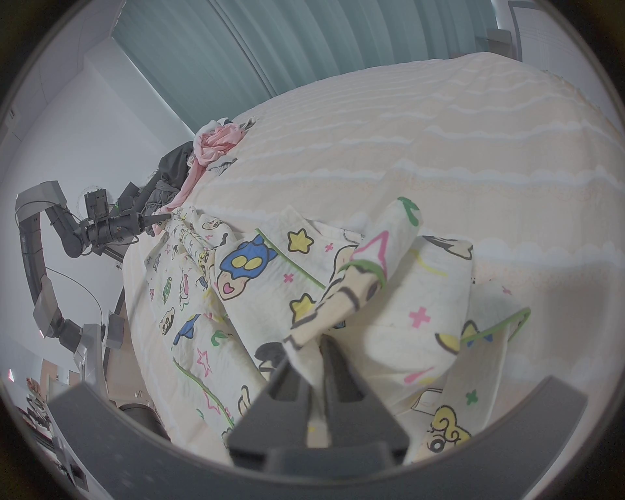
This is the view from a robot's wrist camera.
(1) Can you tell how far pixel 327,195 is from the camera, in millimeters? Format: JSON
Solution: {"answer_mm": 182}
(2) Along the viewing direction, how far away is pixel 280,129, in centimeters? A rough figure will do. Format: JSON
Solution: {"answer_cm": 39}
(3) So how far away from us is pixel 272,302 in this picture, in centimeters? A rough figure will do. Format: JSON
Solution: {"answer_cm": 11}
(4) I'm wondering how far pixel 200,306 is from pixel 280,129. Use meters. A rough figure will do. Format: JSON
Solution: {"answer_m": 0.46}
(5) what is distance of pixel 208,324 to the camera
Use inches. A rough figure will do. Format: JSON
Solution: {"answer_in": 5}
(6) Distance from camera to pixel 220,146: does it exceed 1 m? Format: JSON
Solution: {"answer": false}
